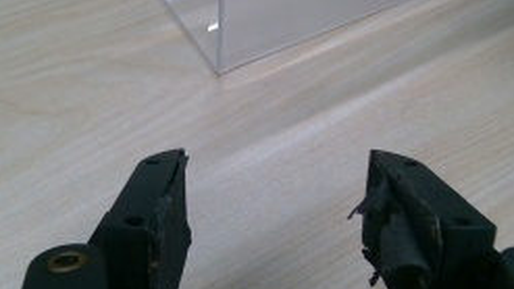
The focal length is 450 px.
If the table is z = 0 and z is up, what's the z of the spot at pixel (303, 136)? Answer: 0.0 cm
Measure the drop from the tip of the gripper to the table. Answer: 3.2 cm
